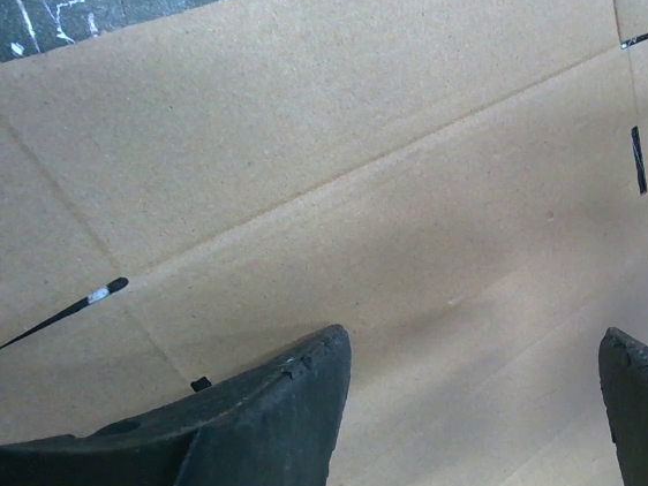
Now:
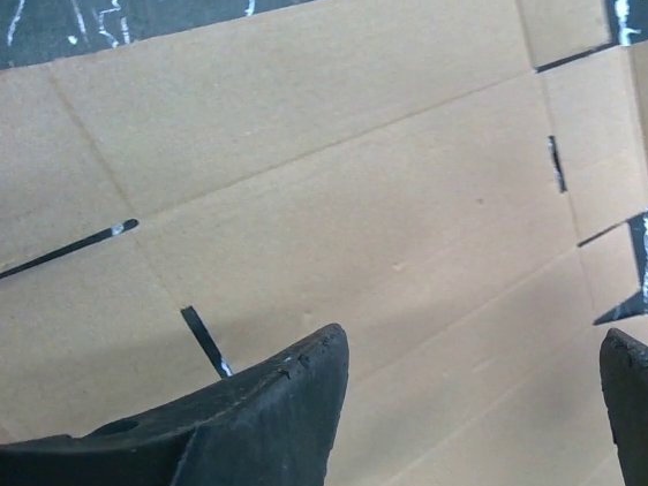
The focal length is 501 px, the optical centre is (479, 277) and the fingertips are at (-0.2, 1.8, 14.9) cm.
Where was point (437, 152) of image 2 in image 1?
[502, 158]
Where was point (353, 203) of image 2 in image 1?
[400, 229]
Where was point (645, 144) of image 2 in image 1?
out of view
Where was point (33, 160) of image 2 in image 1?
out of view
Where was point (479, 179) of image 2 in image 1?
[549, 187]
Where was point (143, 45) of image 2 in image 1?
[115, 38]
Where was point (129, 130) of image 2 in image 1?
[106, 161]
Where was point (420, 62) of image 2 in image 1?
[486, 41]
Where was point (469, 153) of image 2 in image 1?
[540, 156]
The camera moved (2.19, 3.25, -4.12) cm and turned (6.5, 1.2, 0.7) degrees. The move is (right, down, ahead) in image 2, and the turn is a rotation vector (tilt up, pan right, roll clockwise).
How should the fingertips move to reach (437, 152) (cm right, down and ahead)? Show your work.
Same point in image 1: (502, 158)
Lens distortion: small
With the camera's turn undone = (502, 158) rotated by (-6.5, -1.2, -0.7) degrees = (490, 217)
Disparity in y = 217 - 152 = 65 px
Pixels from centre = 217 - 277 = -60 px
Depth = (focal length * move down - pixels from centre * move ahead) / disparity = (501 * 3.25 - (-60) * (-4.12)) / 65 = (1628.25 - 247.2) / 65 = 1381.05 / 65 = 21.2 cm
Right of the camera = (x - centre x) * depth / focal length = (437 - 479) * 21.2 / 501 = -1.8 cm
Down from the camera = (y - centre y) * depth / focal length = (152 - 277) * 21.2 / 501 = -5.3 cm
From the fingertips = (right, down, depth) - fingertips = (-1.8, -5.3, 21.2) - (-0.2, 1.8, 14.9) = (-1.6, -7.1, 6.3) cm
Would closing now pinch that exact spot? no
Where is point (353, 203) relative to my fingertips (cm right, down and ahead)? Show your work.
Same point in image 1: (400, 229)
Lens distortion: small
With the camera's turn undone = (400, 229) rotated by (-6.5, -1.2, -0.7) degrees = (389, 287)
Disparity in y = 287 - 203 = 84 px
Pixels from centre = 287 - 277 = 10 px
Depth = (focal length * move down - pixels from centre * move ahead) / disparity = (501 * 3.25 - 10 * (-4.12)) / 84 = (1628.25 - (-41.2)) / 84 = 1669.45 / 84 = 19.9 cm
Right of the camera = (x - centre x) * depth / focal length = (353 - 479) * 19.9 / 501 = -5.0 cm
Down from the camera = (y - centre y) * depth / focal length = (203 - 277) * 19.9 / 501 = -2.9 cm
From the fingertips = (right, down, depth) - fingertips = (-5.0, -2.9, 19.9) - (-0.2, 1.8, 14.9) = (-4.8, -4.7, 5.0) cm
Would closing now pinch that exact spot? no
